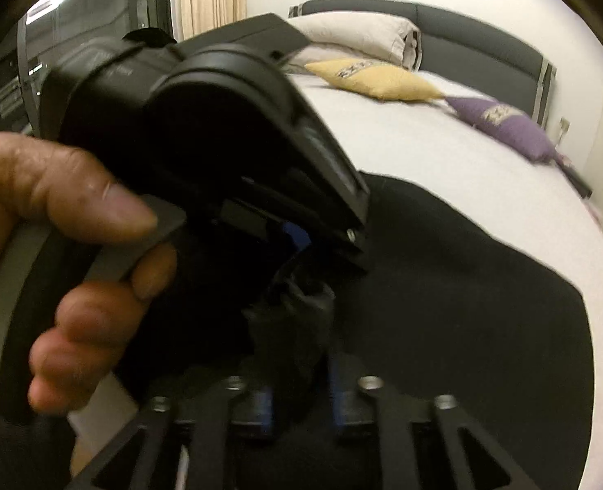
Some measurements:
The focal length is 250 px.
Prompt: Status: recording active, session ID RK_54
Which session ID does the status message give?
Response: RK_54

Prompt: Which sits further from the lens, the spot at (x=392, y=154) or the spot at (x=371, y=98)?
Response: The spot at (x=371, y=98).

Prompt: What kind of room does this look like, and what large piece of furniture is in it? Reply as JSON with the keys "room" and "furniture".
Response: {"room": "bedroom", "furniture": "bed"}

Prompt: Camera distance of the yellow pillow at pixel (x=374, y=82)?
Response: 72.4 cm.

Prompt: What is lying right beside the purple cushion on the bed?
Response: A yellow cushion is lying next to the purple one.

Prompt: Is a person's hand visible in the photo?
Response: Yes, on the left.

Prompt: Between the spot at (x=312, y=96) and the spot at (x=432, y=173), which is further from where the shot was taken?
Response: The spot at (x=312, y=96).

